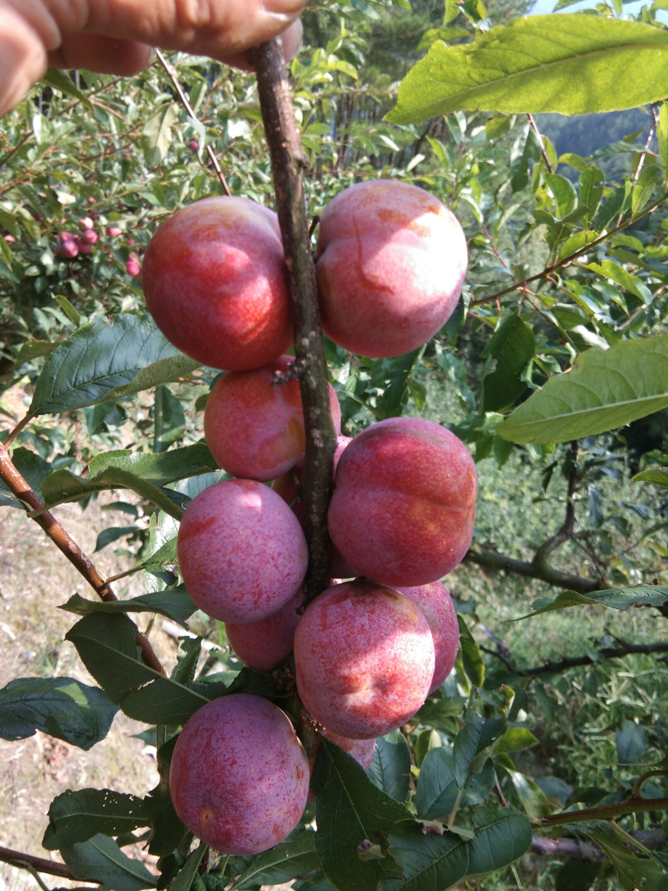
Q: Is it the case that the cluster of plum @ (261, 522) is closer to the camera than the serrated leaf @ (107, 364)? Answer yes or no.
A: Yes.
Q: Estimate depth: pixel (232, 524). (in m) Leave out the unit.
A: 0.221
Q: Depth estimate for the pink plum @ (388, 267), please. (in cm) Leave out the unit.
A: 21.5
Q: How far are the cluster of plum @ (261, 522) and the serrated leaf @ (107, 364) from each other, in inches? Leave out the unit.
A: 4.9
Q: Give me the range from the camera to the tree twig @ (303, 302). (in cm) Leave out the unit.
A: 21.8
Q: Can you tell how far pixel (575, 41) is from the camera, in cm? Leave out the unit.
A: 20.0
